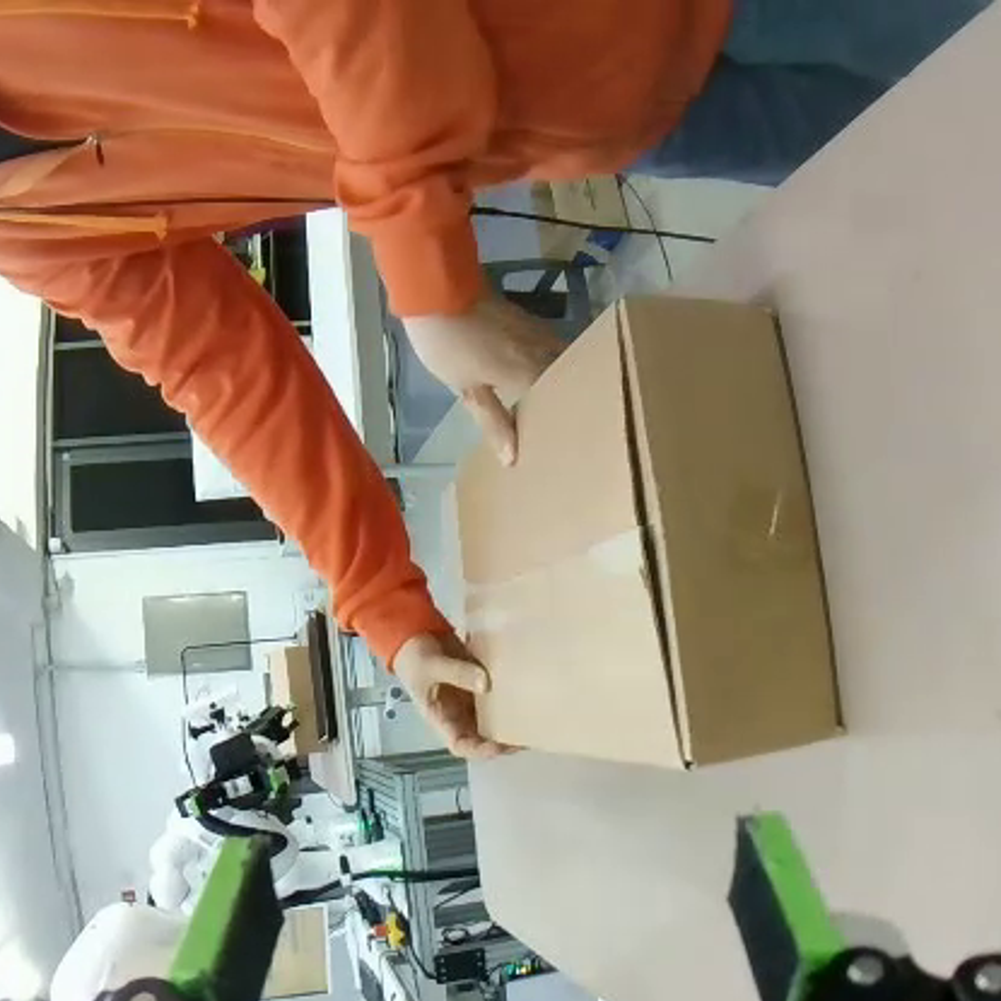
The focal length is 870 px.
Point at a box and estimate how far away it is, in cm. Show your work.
Pixel: (642, 572)
Opposite edges: (603, 313), (667, 762)
Size in the image = √((667 - 603)² + (762 - 313)²) = 454 px
Actual size ≈ 23.9 cm
Depth = focal length × actual size / size in the image = 870 × 23.9 / 454 = 45.8 cm
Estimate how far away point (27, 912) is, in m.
4.08
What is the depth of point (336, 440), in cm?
74.8
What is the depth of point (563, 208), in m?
2.21
